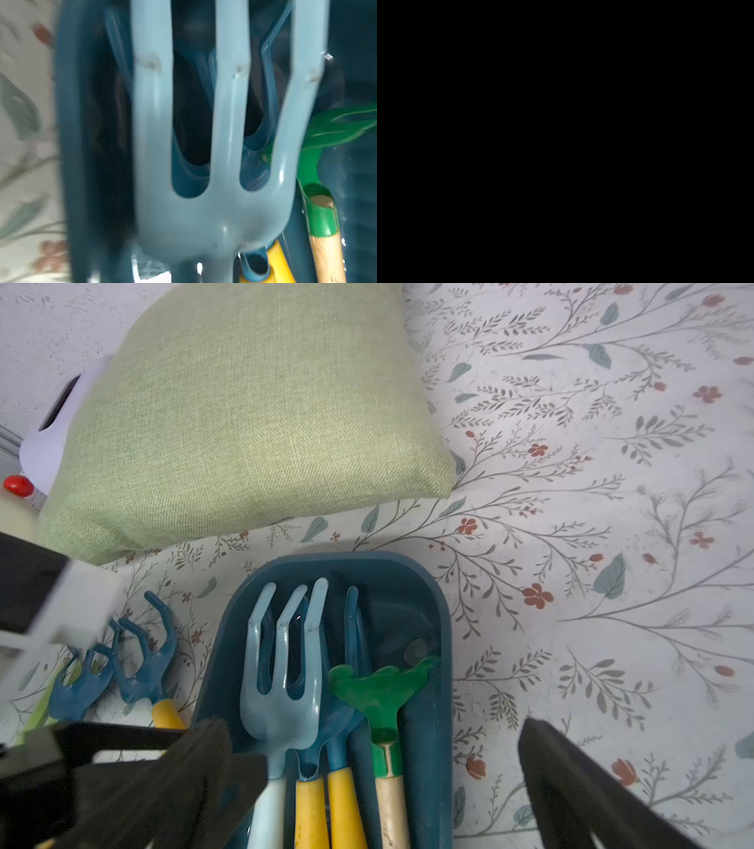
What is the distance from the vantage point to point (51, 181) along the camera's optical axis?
14.5cm

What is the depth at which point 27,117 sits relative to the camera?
0.143 metres

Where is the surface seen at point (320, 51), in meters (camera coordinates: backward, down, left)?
(-0.099, -0.030, -0.048)

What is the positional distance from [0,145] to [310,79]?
0.429 feet

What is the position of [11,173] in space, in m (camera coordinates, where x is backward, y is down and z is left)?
(-0.143, 0.013, 0.074)

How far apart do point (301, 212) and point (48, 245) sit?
0.129 metres

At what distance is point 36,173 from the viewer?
14.4 cm

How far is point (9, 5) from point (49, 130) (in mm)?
52

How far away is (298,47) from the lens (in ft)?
0.330

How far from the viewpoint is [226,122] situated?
0.329ft

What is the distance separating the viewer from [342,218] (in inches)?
6.86

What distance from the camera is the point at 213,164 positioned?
0.328 feet

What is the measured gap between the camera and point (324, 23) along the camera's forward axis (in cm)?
9.9

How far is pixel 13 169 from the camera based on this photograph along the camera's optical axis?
0.143m

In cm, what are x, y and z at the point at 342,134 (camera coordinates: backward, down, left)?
(-14.7, -0.4, -8.4)

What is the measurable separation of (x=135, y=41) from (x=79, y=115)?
0.089 ft
